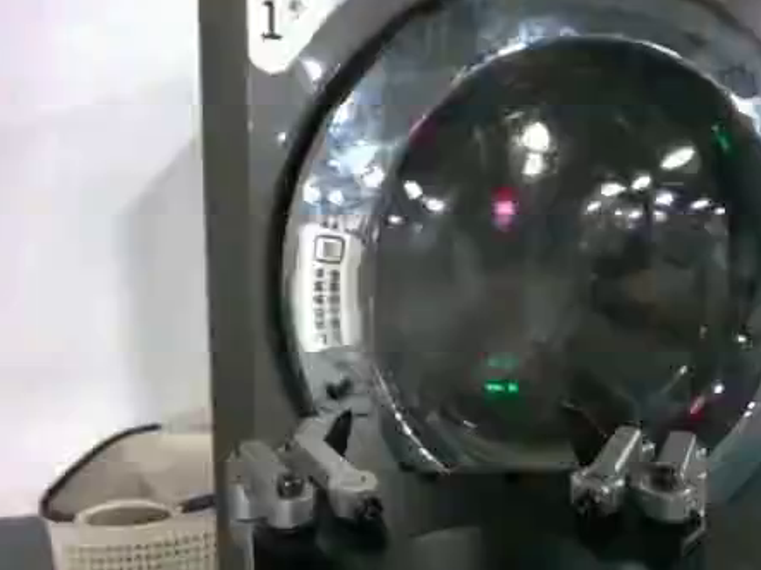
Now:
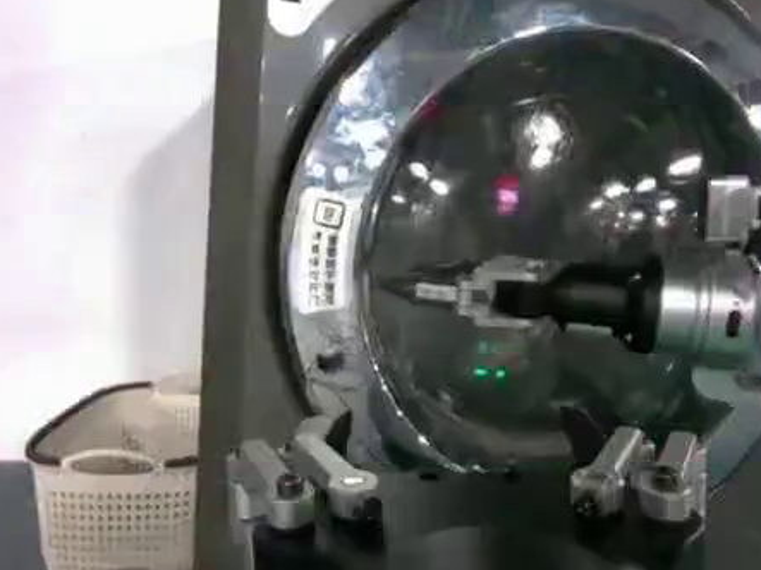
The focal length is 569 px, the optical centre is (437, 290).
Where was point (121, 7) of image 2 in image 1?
[98, 52]
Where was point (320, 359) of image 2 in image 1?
[330, 388]
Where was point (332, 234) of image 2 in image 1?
[333, 269]
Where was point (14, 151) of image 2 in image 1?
[3, 206]
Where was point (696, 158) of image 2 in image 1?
[688, 151]
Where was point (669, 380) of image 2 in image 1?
[683, 380]
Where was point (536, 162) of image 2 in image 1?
[530, 172]
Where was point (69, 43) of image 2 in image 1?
[49, 93]
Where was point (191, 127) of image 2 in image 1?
[178, 165]
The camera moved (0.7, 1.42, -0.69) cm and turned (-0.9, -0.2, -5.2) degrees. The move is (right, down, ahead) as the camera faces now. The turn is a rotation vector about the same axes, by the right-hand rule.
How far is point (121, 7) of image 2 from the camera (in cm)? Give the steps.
In image 1: (98, 52)
Lens distortion: small
Without the rotation = (98, 52) rotated by (0.9, 0.2, 5.2) degrees = (122, 12)
Parallax in y = 12 - 7 = 5 px, too small to triangulate
Estimated depth ≈ 117.0 cm
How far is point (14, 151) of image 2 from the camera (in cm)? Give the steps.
In image 1: (3, 206)
Lens distortion: small
Without the rotation = (3, 206) rotated by (0.9, 0.2, 5.2) degrees = (15, 158)
Parallax in y = 158 - 151 = 7 px, too small to triangulate
Estimated depth ≈ 116.4 cm
